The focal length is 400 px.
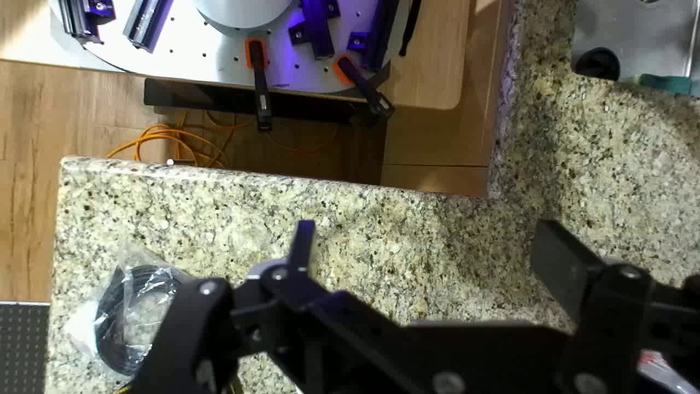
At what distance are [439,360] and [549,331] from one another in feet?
0.12

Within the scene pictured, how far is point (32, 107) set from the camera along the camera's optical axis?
1.30 meters

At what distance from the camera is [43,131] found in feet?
4.28

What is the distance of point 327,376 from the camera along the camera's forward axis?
101 millimetres

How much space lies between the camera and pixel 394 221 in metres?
0.56

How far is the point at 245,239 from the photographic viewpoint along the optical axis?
0.52 metres

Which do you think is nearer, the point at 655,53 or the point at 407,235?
the point at 407,235

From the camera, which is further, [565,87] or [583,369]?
[565,87]

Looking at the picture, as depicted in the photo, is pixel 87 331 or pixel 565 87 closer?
pixel 87 331

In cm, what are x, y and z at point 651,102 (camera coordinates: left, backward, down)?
(-46.2, -62.1, -14.7)

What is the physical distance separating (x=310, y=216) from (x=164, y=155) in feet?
3.41

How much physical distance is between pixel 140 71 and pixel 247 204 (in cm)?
22.3

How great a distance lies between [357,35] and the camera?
0.55 meters

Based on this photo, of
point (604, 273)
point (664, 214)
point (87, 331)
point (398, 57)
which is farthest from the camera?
point (664, 214)

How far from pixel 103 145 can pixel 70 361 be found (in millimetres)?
1037

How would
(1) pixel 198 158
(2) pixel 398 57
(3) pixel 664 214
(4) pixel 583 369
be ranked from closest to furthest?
(4) pixel 583 369
(2) pixel 398 57
(3) pixel 664 214
(1) pixel 198 158

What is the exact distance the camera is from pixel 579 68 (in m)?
0.75

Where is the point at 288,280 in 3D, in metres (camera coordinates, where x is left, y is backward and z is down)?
(0.018, -0.114, 0.023)

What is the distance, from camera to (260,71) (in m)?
0.54

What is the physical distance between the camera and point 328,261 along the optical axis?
1.788 ft

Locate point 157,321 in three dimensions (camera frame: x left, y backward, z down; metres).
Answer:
(0.239, -0.493, 0.152)

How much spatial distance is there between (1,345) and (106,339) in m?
1.14

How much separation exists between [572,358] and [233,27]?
542mm
